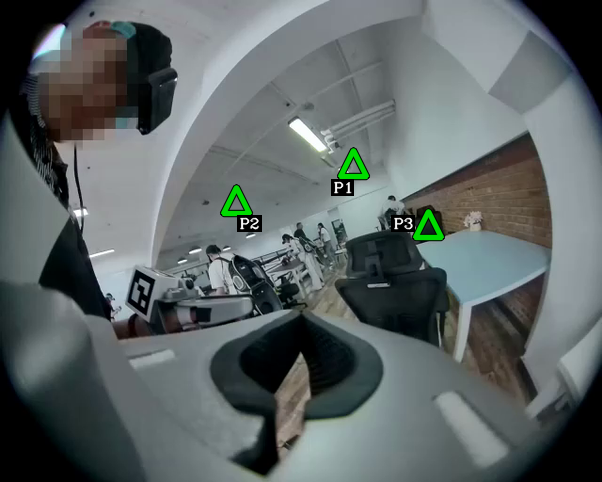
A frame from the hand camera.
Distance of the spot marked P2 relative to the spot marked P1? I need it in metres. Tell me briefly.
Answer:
Roughly 4.20 metres in a straight line.
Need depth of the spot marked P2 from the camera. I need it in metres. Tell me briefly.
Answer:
4.48 metres or so.
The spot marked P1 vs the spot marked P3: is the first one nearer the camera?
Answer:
no
